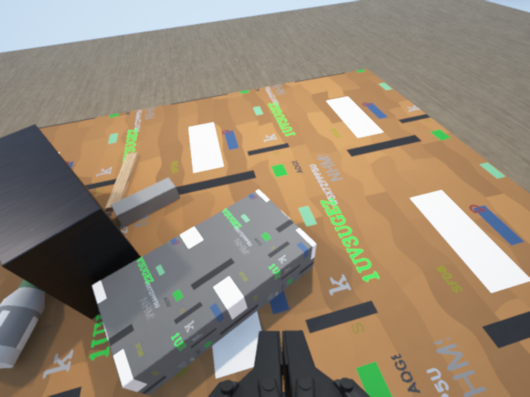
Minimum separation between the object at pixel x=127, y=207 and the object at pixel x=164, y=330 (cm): 12.2
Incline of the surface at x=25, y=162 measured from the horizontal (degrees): 0
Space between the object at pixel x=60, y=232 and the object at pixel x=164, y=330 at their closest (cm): 0.6
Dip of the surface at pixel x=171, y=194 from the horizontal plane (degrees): 89
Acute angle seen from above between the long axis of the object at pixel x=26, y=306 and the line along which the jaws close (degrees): 90
